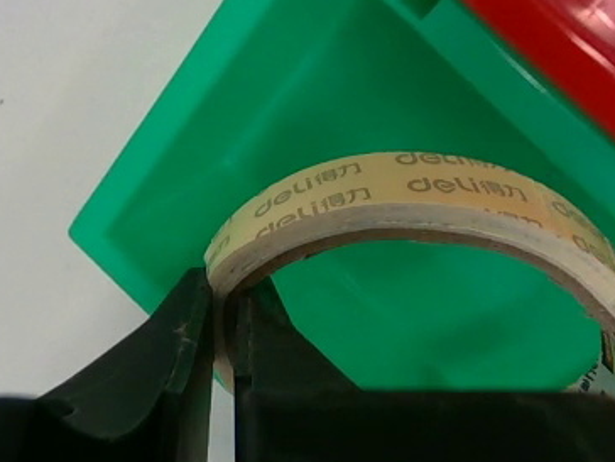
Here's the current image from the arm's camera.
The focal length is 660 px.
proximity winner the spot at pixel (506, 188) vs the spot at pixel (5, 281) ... The spot at pixel (506, 188).
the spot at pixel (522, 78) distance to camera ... 13 cm.
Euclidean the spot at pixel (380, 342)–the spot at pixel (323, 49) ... 10 cm.
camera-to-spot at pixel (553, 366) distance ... 23 cm.
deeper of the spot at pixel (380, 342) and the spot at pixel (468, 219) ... The spot at pixel (380, 342).
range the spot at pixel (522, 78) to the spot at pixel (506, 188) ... 3 cm.
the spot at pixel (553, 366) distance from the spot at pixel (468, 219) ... 14 cm.
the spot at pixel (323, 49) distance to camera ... 21 cm.
